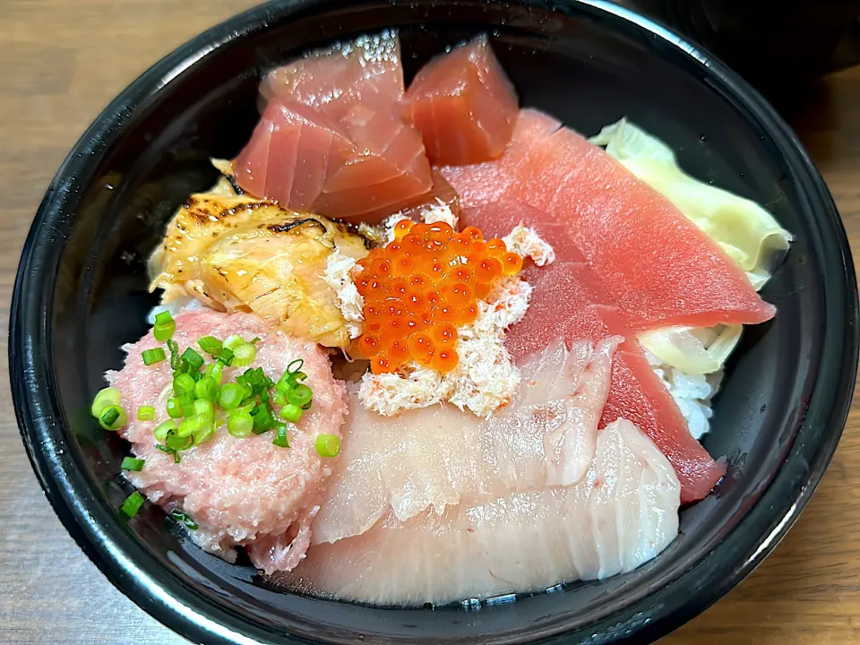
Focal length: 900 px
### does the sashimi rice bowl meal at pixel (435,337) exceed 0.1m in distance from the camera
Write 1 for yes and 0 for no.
1

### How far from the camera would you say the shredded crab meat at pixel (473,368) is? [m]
About 0.191m

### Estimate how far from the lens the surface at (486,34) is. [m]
About 0.216m

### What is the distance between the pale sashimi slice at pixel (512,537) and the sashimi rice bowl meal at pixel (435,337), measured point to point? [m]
About 0.045m

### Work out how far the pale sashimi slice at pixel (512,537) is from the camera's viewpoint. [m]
About 0.180m

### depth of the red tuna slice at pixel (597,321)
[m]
About 0.197m

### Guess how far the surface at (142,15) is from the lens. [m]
About 0.273m

